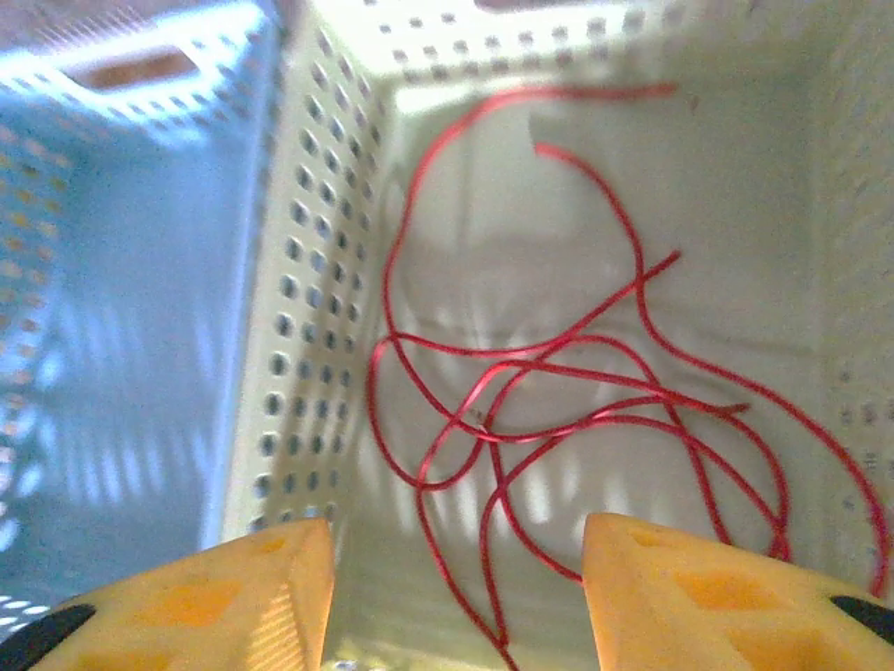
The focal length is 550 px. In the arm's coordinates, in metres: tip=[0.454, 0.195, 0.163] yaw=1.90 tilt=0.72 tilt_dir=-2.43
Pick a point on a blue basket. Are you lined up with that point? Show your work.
Blue basket: at (132, 182)
Spot straight below the gripper: (563, 490)
Gap right in the picture ≈ -0.254 m
Gap up in the picture ≈ 0.186 m
Picture right, in the arm's axes = (cos(yaw), sin(yaw)) = (cos(1.90), sin(1.90)) = (-0.323, 0.946)
Picture up, in the arm's axes = (-sin(yaw), cos(yaw)) = (-0.946, -0.323)
Move = gap right × picture right + gap up × picture up = -0.254 × (-0.323, 0.946) + 0.186 × (-0.946, -0.323) = (-0.094, -0.300) m
New position = tip + move = (0.454, 0.195) + (-0.094, -0.300) = (0.360, -0.105) m
Length of the move = √((-0.094)² + (-0.300)²) = 0.314 m
Lined up (within 0.02 m)? 0.314 ≥ 0.02, so no
